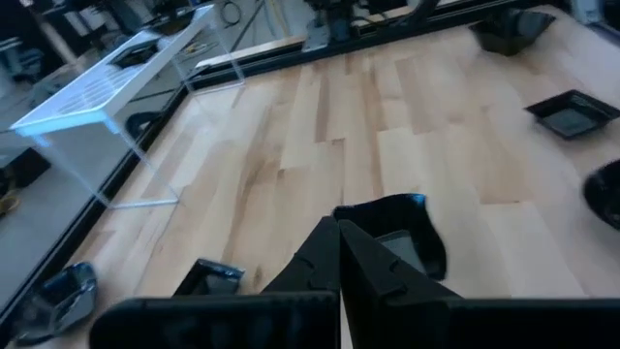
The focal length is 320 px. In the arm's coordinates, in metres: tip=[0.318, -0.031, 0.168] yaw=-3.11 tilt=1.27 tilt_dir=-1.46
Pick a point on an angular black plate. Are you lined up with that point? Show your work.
Angular black plate: at (573, 114)
Going straight down, the gripper lands: below the image
Error right in the image ≈ 0.252 m
Error up in the image ≈ 0.238 m
Image right, in the arm's axes = (cos(yaw), sin(yaw)) = (cos(-3.11), sin(-3.11)) = (-1.000, -0.032)
Image up, in the arm's axes = (-sin(yaw), cos(yaw)) = (0.032, -1.000)
Move = error right * image right + error up * image up = 0.252 * (-1.000, -0.032) + 0.238 * (0.032, -1.000) = (-0.244, -0.246) m
New position = tip + move = (0.318, -0.031) + (-0.244, -0.246) = (0.074, -0.277) m
Distance to move = sqrt((-0.244)^2 + (-0.246)^2) = 0.346 m
Lined up (within 0.02 m)? 0.346 >= 0.02, so no
